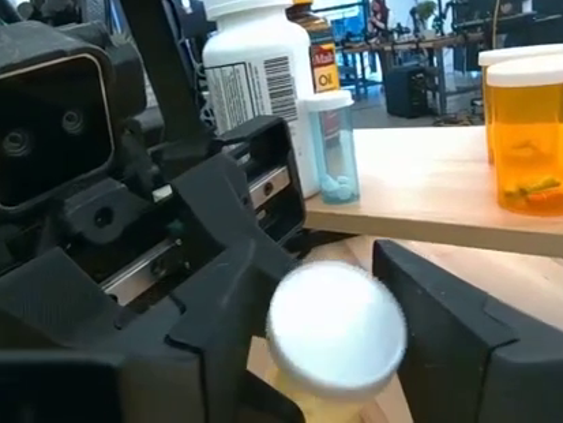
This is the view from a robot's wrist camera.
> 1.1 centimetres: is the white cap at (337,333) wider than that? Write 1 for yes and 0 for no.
1
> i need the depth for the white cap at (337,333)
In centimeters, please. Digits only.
8.5
